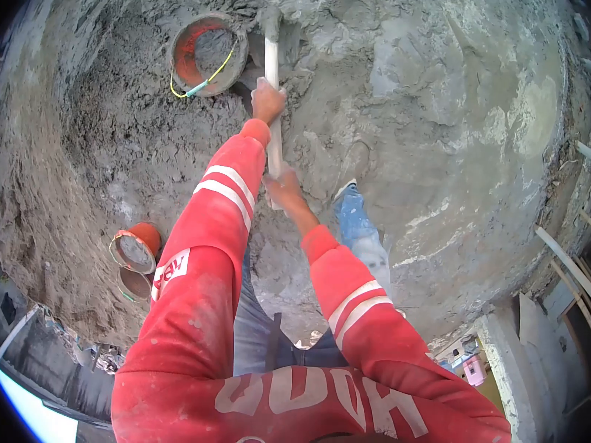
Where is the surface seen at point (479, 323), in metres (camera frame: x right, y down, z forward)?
(1.786, 1.040, 1.501)

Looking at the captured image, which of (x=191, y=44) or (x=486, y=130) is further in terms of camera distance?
(x=486, y=130)

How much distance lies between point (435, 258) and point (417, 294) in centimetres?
30.8

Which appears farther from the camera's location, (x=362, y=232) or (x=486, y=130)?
(x=486, y=130)

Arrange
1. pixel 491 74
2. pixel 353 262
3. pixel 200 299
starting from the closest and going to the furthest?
1. pixel 200 299
2. pixel 353 262
3. pixel 491 74

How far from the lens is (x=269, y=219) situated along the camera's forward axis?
1.068m

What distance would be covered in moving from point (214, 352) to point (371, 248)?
1.555 ft

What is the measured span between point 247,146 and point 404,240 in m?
1.060

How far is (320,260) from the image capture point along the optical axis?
0.378m

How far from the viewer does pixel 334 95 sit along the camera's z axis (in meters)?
0.781

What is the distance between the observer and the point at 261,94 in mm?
445

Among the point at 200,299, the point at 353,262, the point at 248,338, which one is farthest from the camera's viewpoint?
the point at 248,338

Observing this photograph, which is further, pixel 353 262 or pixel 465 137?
pixel 465 137

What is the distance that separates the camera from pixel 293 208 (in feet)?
1.467

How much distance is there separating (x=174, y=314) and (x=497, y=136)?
143.7 centimetres

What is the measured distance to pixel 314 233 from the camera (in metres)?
0.405

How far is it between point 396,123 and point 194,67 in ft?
2.816

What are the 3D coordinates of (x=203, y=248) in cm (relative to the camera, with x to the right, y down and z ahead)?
(-10.5, 3.1, 24.4)

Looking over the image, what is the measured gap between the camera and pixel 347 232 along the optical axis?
71.0 centimetres

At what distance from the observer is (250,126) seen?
1.302 ft

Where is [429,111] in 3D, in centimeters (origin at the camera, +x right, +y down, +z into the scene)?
(57.0, -46.6, 76.3)

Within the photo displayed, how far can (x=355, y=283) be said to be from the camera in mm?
346

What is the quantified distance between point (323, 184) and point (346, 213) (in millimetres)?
227
